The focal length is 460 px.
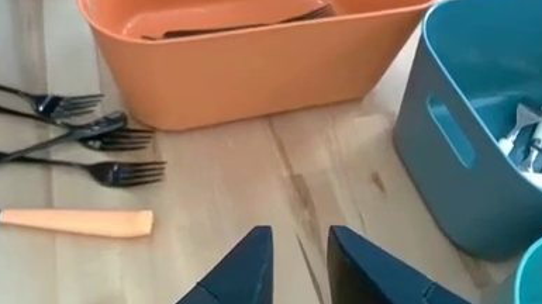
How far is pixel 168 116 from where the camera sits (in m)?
0.367

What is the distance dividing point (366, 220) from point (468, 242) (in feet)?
0.252

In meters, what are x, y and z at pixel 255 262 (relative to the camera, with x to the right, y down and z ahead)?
(-0.003, 0.020, 0.083)

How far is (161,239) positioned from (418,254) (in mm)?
199

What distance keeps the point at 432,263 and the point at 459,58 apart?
0.179 m

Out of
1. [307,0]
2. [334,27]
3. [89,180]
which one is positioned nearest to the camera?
[334,27]

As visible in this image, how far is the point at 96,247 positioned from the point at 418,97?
0.862ft

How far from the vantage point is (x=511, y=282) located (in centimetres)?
22.6

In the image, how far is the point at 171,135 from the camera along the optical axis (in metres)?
0.395

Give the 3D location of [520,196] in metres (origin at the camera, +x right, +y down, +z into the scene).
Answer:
(0.147, 0.026, 0.269)

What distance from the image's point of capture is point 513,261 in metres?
0.357

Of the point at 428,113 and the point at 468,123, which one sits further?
the point at 428,113

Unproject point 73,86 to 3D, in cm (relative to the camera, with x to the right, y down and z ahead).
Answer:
(-17.8, -5.9, 41.5)

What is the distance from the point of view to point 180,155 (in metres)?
0.385

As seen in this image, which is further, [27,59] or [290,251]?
[27,59]

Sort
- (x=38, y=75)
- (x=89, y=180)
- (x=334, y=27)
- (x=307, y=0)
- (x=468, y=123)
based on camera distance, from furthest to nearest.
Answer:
(x=307, y=0), (x=38, y=75), (x=89, y=180), (x=334, y=27), (x=468, y=123)

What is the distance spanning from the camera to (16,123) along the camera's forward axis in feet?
1.264

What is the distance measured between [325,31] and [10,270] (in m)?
0.278

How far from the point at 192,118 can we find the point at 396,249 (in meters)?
0.194

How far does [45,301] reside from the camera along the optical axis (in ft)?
1.000

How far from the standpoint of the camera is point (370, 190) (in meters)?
0.385

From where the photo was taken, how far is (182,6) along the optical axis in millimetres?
473

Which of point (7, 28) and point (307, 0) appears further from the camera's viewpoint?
point (307, 0)
